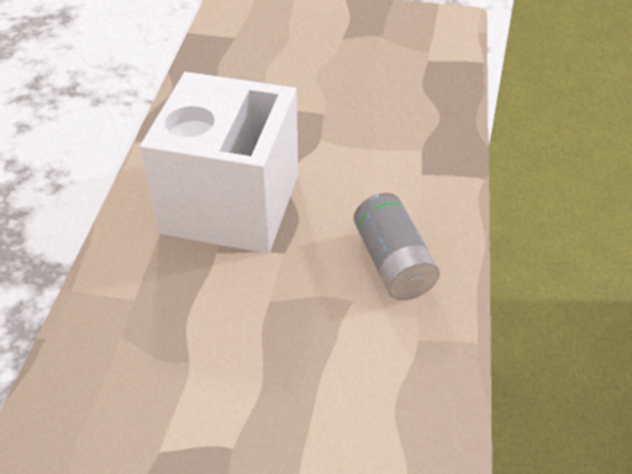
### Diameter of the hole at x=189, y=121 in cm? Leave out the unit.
3

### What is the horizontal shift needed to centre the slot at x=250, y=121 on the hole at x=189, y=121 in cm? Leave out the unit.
4

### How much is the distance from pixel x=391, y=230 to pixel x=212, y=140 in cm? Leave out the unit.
12

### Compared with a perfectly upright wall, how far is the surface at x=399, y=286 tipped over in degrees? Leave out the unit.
0

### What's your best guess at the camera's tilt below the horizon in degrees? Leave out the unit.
48

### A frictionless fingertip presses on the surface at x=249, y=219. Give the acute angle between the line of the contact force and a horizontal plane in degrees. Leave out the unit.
0

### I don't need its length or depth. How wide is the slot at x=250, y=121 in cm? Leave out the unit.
2

